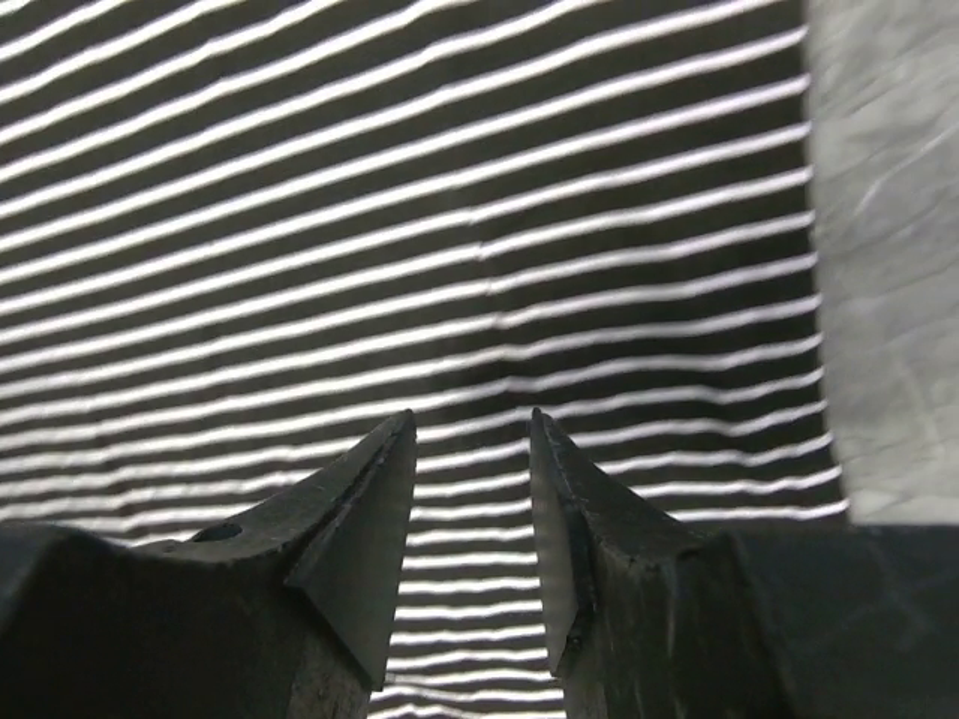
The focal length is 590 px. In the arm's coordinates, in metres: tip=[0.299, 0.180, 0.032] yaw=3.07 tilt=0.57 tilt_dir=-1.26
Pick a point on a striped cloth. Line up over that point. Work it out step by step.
Striped cloth: at (294, 223)
Going straight down, the gripper lands at: (491, 394)
Gap right in the image ≈ -0.056 m
Gap up in the image ≈ 0.047 m
Image right, in the arm's axes = (cos(yaw), sin(yaw)) = (cos(3.07), sin(3.07)) = (-0.997, 0.072)
Image up, in the arm's axes = (-sin(yaw), cos(yaw)) = (-0.072, -0.997)
Move = gap right · image right + gap up · image up = -0.056 · (-0.997, 0.072) + 0.047 · (-0.072, -0.997) = (0.052, -0.051) m
New position = tip + move = (0.299, 0.180) + (0.052, -0.051) = (0.351, 0.129) m
Distance to move = √(0.052² + (-0.051)²) = 0.073 m
Lined up before the move (within 0.02 m)? 0.073 ≥ 0.02, so no
